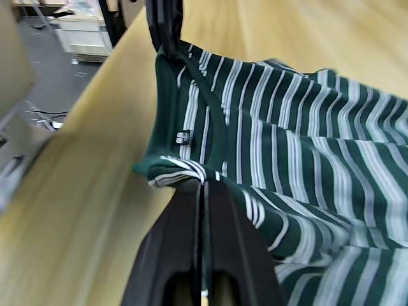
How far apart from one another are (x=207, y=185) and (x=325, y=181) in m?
0.12

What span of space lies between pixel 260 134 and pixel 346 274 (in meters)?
0.12

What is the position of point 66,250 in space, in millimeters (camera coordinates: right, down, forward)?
(-108, 67, 152)

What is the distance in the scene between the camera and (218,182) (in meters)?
0.09

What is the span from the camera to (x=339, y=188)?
0.521ft

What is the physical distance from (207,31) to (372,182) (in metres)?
0.40

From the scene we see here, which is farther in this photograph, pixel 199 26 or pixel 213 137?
pixel 199 26

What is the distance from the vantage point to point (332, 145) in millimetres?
189

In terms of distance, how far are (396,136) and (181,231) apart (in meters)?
0.26

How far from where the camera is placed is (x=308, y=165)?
170mm

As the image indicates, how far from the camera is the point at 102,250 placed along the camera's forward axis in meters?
0.15

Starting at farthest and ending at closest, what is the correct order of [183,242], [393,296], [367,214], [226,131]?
[226,131]
[367,214]
[393,296]
[183,242]

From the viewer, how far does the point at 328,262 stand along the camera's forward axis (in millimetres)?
129

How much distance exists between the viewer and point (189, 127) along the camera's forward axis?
204 millimetres

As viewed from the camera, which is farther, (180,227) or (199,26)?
(199,26)

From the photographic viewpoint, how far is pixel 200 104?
22.0cm

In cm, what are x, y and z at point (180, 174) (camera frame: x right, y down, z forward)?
(-1.3, 0.6, 10.8)
